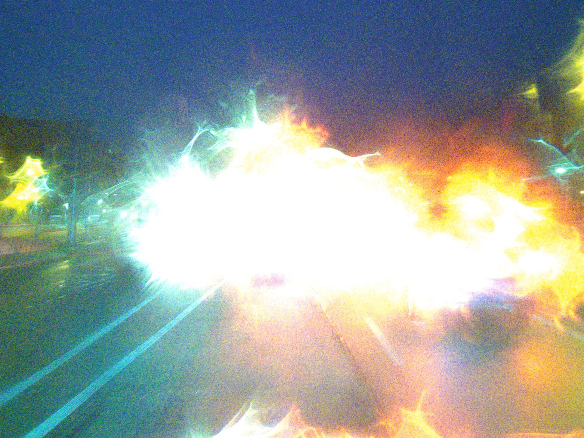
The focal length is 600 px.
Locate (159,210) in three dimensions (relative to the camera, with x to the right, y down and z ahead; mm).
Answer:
(-11679, -670, 53386)

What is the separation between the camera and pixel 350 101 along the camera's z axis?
6088 centimetres

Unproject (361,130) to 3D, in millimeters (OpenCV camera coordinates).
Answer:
(7117, -8571, 61250)

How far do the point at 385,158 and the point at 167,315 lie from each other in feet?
176

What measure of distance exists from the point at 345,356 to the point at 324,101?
55849 millimetres

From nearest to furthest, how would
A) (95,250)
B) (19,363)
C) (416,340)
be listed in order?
(19,363) < (416,340) < (95,250)

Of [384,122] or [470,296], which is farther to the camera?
[384,122]

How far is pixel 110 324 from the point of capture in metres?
8.48

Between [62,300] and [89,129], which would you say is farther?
[89,129]

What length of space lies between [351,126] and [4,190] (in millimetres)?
33038

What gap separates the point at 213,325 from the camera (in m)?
8.51

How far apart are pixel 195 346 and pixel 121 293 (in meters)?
4.84

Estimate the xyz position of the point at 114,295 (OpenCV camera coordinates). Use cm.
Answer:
(-338, 139, 1155)

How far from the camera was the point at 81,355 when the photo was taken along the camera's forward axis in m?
6.72

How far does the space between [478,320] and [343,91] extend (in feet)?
178

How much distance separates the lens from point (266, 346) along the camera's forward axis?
23.9ft

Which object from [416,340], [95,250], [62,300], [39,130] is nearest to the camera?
[416,340]

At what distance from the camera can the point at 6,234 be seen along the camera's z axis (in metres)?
18.8

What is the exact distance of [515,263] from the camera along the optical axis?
315 inches

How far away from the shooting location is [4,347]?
7017 millimetres

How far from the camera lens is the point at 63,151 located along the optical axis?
2403cm

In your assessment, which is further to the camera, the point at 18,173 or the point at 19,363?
the point at 18,173

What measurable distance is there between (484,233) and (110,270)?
38.5 feet
